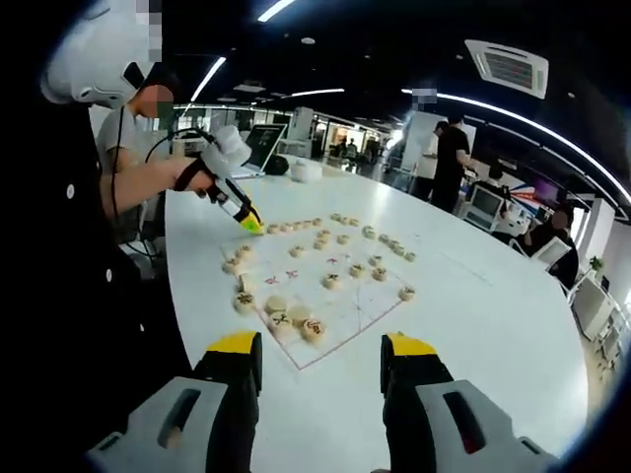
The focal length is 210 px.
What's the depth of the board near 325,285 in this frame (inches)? Around 12.1 in.
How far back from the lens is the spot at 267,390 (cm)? Around 15.1 cm.
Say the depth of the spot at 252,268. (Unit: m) Around 0.312 m.
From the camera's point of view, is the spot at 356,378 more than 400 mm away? No.
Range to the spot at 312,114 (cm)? Around 521.7 cm.
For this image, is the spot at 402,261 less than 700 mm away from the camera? Yes.
